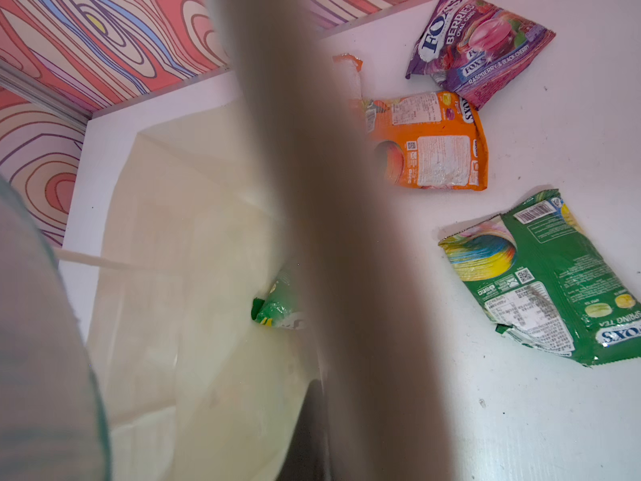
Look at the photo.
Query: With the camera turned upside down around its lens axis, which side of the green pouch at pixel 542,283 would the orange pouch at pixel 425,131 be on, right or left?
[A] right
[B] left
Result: [A]
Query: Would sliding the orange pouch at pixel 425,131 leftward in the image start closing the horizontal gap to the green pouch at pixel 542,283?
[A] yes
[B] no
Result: [B]
